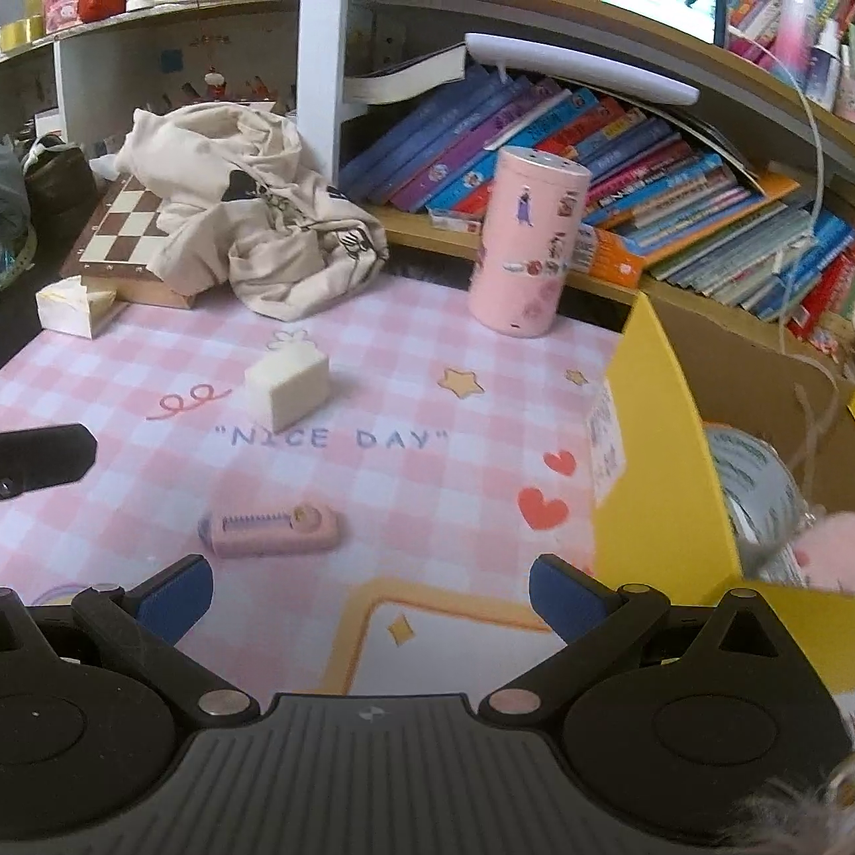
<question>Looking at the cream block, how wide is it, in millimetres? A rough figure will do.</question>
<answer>67 millimetres</answer>
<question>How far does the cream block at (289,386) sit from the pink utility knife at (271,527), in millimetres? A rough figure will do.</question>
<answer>97 millimetres</answer>
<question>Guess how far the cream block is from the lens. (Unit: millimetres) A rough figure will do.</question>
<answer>314 millimetres</answer>
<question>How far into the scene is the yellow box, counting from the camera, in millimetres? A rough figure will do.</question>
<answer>208 millimetres</answer>
